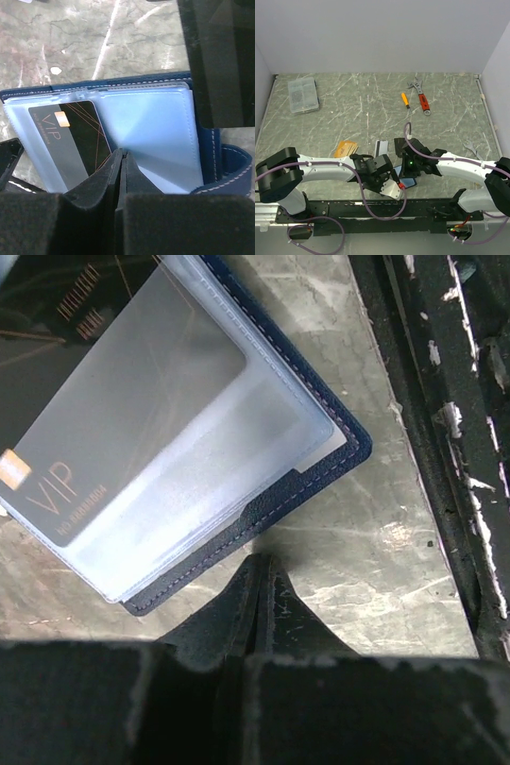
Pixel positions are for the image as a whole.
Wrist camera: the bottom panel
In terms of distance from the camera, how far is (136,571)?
5.78 inches

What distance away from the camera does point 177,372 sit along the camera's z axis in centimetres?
11.5

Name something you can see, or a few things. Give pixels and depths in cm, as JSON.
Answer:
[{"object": "black credit card marked VIP", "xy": [38, 457], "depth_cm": 13.3}]

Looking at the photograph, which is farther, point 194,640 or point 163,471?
point 163,471

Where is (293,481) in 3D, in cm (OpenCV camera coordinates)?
(1.1, -0.8, 12.7)

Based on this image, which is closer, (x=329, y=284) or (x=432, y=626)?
(x=329, y=284)

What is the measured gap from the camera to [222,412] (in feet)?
0.388

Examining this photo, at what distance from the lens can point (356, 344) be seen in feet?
0.373

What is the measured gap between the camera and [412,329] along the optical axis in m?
0.109

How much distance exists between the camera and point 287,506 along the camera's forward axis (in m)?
0.133

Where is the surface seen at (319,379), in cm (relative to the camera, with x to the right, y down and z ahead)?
(1.7, -3.4, 11.8)

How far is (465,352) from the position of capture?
0.109 metres

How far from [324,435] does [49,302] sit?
7.4 centimetres

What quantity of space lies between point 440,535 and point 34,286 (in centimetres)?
12.7

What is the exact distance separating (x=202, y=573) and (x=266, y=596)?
0.192ft

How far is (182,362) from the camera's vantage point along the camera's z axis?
0.114 meters

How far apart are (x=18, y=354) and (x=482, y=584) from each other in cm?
14.8
